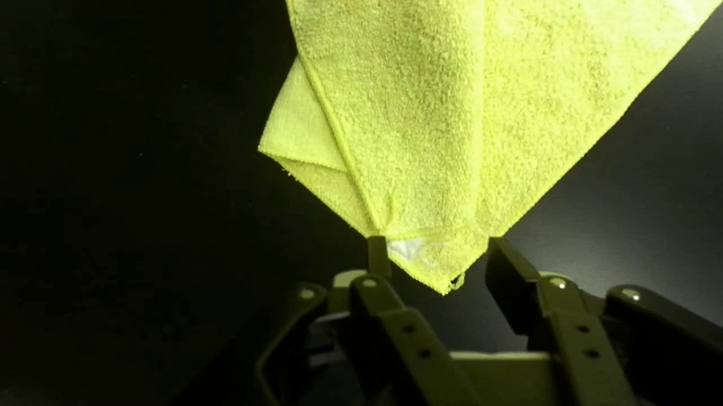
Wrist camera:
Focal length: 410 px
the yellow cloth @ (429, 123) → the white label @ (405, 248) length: 8 cm
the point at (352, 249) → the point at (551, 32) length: 17 cm
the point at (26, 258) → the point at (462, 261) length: 32 cm
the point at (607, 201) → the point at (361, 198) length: 15 cm
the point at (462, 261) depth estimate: 27 cm
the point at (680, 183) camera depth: 24 cm
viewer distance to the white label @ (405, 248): 27 cm
